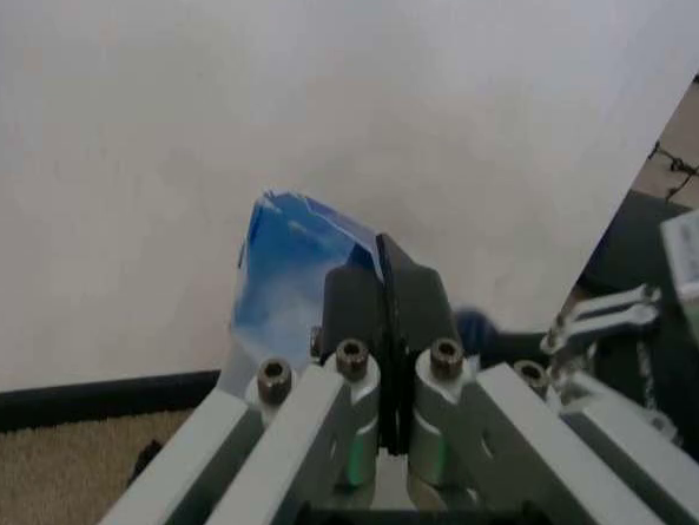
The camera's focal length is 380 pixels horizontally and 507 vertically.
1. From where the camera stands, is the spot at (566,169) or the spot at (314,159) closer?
That's the spot at (314,159).
